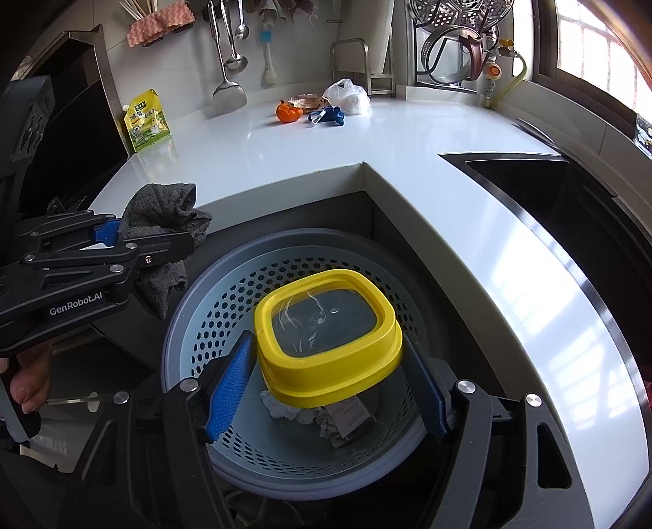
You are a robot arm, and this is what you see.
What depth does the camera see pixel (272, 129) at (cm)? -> 36.2 centimetres
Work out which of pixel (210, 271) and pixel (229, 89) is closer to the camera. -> pixel (210, 271)
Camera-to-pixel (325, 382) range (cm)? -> 9.0 centimetres
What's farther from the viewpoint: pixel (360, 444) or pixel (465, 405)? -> pixel (360, 444)
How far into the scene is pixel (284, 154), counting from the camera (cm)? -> 27.5 centimetres
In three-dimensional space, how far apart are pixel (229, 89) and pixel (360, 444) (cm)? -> 82.5 centimetres
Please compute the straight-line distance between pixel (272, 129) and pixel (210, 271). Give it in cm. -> 26.8 centimetres
